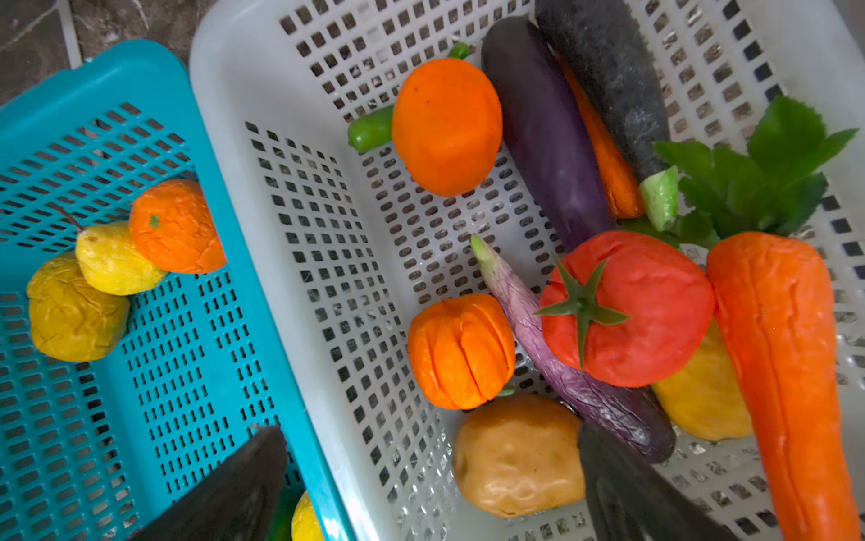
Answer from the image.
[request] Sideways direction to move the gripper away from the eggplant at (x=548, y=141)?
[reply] left
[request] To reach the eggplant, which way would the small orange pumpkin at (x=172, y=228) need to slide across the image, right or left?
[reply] right
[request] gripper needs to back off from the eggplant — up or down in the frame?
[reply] down
